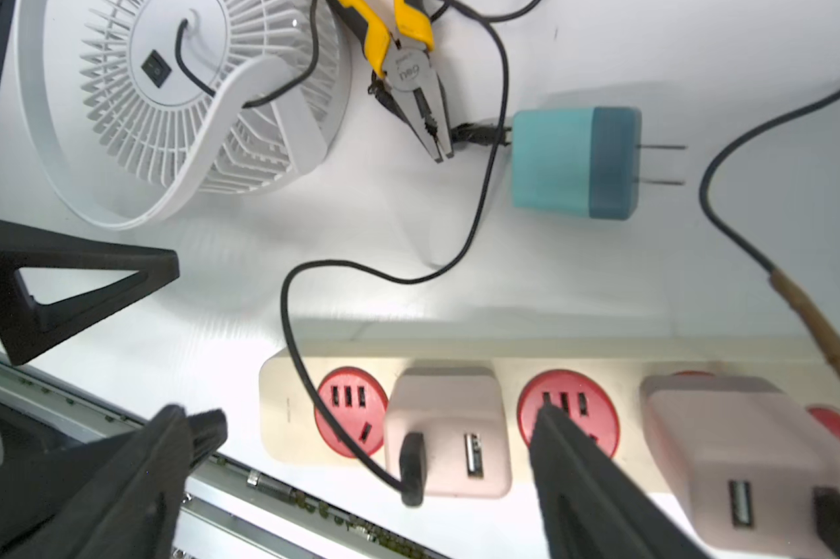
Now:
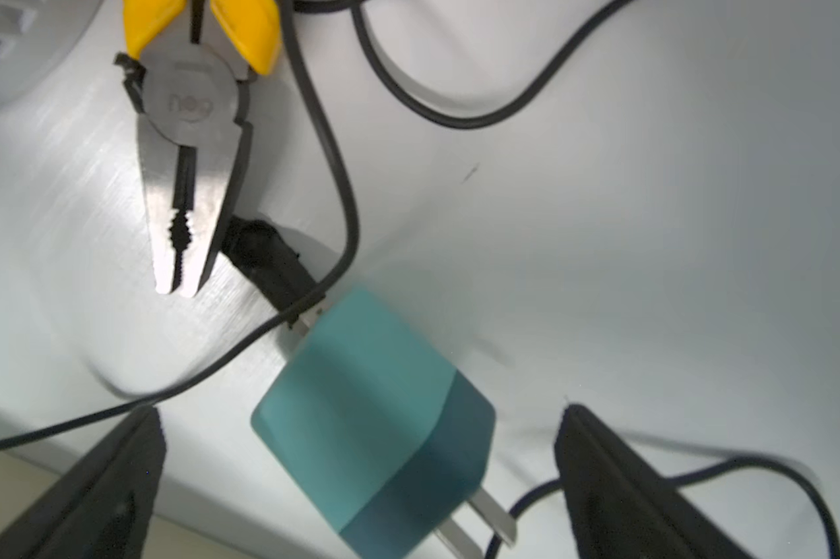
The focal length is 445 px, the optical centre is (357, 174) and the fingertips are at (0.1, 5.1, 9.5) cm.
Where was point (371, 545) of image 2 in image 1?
[606, 207]
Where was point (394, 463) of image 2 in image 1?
[585, 164]
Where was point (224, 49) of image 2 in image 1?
[412, 43]
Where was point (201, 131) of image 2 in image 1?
[419, 80]
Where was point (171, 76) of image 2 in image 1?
[397, 66]
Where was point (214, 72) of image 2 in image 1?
[413, 54]
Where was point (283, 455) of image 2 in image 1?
[535, 203]
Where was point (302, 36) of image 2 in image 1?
[439, 31]
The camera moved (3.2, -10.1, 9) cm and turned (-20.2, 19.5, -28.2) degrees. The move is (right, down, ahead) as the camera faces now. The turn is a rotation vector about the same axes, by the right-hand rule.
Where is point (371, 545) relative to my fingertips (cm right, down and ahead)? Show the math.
Match in image 1: (606, 207)
Lens distortion: small
Without the rotation = (606, 207) rotated by (20.2, -19.5, 28.2) degrees = (434, 125)
Disparity in y = 125 - 545 = -420 px
Pixels from centre = 125 - 174 = -49 px
Depth = (focal length * move down - pixels from centre * move ahead) / disparity = (445 * (-10.1) - (-49) * 9) / (-420) = (-4494.5 - (-441)) / (-420) = -4053.5 / (-420) = 9.7 cm
Right of the camera ≈ 0.3 cm
Down from the camera ≈ 7.5 cm
From the fingertips = (right, down, depth) - fingertips = (0.3, 7.5, 9.7) - (0.1, 5.1, 9.5) = (0.2, 2.4, 0.2) cm
Would the fingertips close on that exact spot? no
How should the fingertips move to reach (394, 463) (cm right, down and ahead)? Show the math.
Match in image 1: (585, 164)
Lens distortion: small
Without the rotation = (585, 164) rotated by (20.2, -19.5, 28.2) degrees = (441, 83)
Disparity in y = 83 - 463 = -380 px
Pixels from centre = 83 - 174 = -91 px
Depth = (focal length * move down - pixels from centre * move ahead) / disparity = (445 * (-10.1) - (-91) * 9) / (-380) = (-4494.5 - (-819)) / (-380) = -3675.5 / (-380) = 9.7 cm
Right of the camera ≈ 0.8 cm
Down from the camera ≈ 5.9 cm
From the fingertips = (right, down, depth) - fingertips = (0.8, 5.9, 9.7) - (0.1, 5.1, 9.5) = (0.7, 0.8, 0.2) cm
Would the fingertips close on that exact spot? yes
